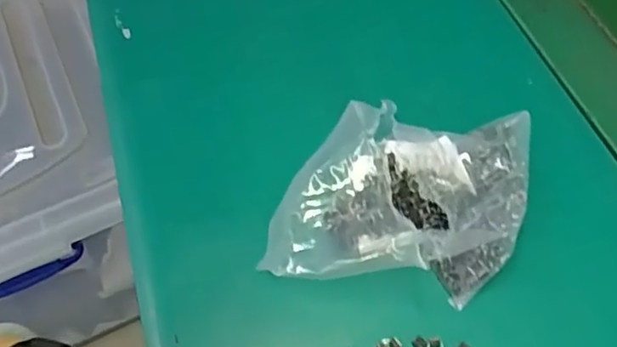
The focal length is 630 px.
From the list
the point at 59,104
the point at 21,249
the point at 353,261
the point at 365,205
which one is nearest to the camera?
the point at 353,261

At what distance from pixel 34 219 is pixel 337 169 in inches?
22.12

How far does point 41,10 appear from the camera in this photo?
108.7 centimetres

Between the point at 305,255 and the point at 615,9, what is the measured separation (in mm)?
362

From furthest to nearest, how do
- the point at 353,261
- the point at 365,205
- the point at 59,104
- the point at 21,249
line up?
the point at 59,104 > the point at 21,249 > the point at 365,205 > the point at 353,261

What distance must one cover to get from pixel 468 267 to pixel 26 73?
0.76 m

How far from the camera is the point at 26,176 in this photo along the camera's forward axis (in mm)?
853

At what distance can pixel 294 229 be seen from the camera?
0.36m

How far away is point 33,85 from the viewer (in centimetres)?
89.0

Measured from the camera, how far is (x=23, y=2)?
109.9 cm

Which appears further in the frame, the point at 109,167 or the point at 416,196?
the point at 109,167

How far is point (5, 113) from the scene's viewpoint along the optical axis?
929 millimetres

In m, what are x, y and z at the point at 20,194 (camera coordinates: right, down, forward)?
(-0.382, 0.028, 0.838)

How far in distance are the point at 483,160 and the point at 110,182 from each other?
582 mm

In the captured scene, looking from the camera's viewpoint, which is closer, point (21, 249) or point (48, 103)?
point (21, 249)

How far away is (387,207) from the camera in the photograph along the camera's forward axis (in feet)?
1.16

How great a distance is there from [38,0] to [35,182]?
41.1 centimetres

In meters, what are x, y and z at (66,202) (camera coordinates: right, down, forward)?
(-0.311, 0.038, 0.812)

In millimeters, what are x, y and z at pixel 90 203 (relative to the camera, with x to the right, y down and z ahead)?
(-282, 39, 817)

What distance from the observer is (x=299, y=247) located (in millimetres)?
352

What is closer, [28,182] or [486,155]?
[486,155]

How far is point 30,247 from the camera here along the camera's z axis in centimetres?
80.4

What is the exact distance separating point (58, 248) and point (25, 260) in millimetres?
47
